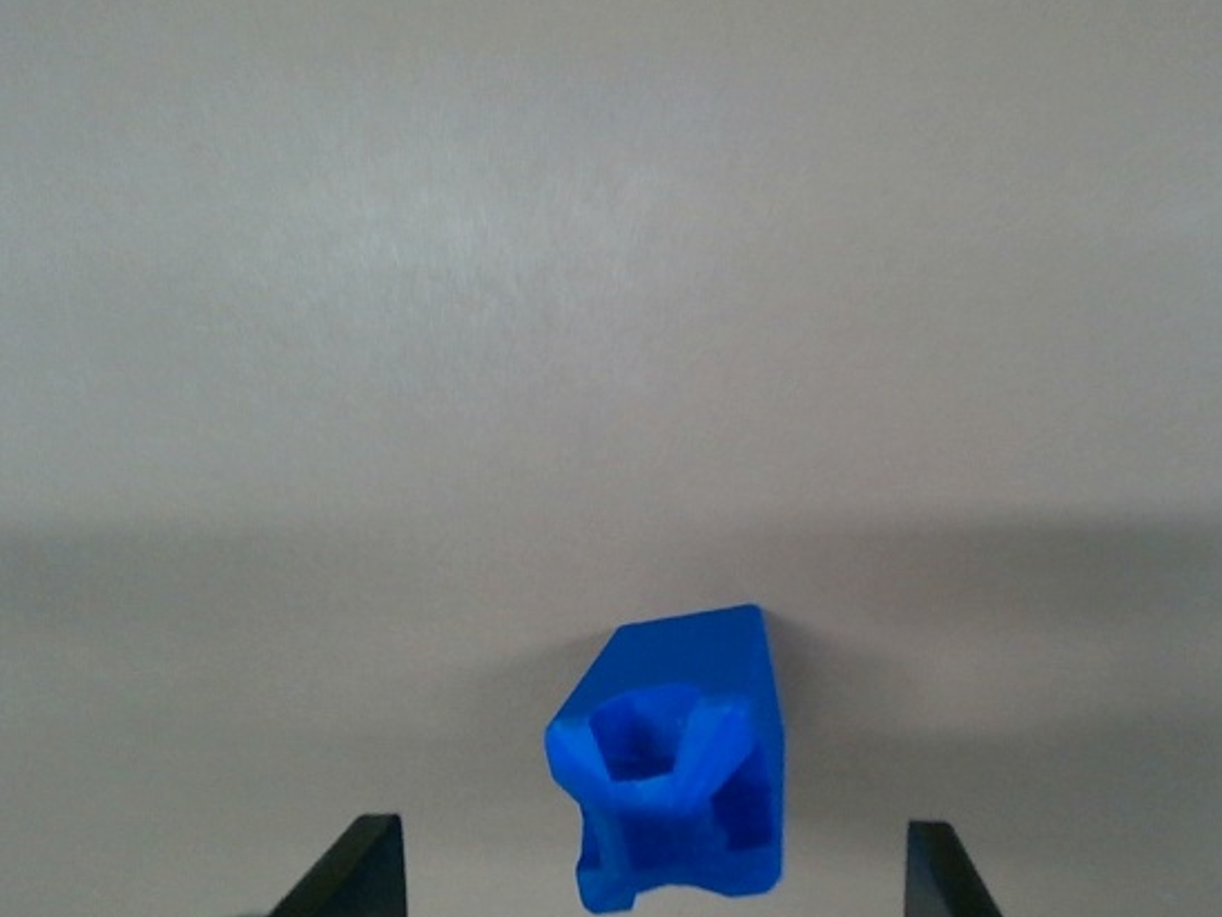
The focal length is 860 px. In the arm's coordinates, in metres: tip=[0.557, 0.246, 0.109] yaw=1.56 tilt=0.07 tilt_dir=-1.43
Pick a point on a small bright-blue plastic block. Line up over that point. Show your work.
Small bright-blue plastic block: pixel (665, 739)
Where the gripper would land: (687, 757)
Offset right in the picture ~ -0.006 m
Offset up in the picture ~ -0.001 m
Picture right, in the arm's axes = (cos(yaw), sin(yaw)) = (cos(1.56), sin(1.56)) = (0.011, 1.000)
Picture up, in the arm's axes = (-sin(yaw), cos(yaw)) = (-1.000, 0.011)
Move = offset right * picture right + offset up * picture up = -0.006 * (0.011, 1.000) + (-0.001) * (-1.000, 0.011) = (0.001, -0.006) m
Goal = tip + move = (0.557, 0.246) + (0.001, -0.006) = (0.558, 0.240) m
Length of the move = sqrt(0.001**2 + (-0.006)**2) = 0.006 m
Lined up already (within 0.02 m)? 0.006 < 0.02, so yes
